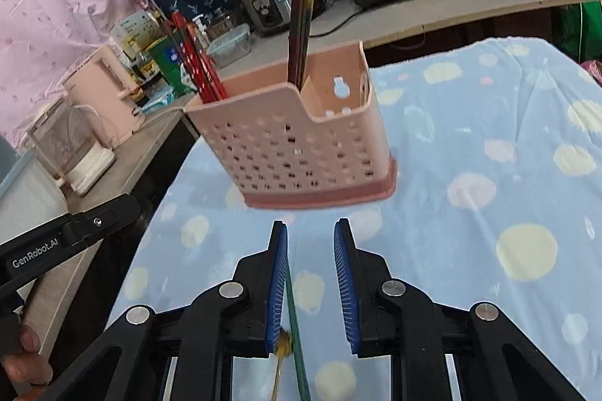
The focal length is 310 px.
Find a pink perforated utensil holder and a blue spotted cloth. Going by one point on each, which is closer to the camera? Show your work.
Pink perforated utensil holder: pixel (313, 147), depth ≈ 27.9 cm
Blue spotted cloth: pixel (534, 201), depth ≈ 21.5 cm
Depths: 21.5 < 27.9
Closer to the camera: blue spotted cloth
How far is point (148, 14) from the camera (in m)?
1.120
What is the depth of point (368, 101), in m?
0.250
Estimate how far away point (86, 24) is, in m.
0.816
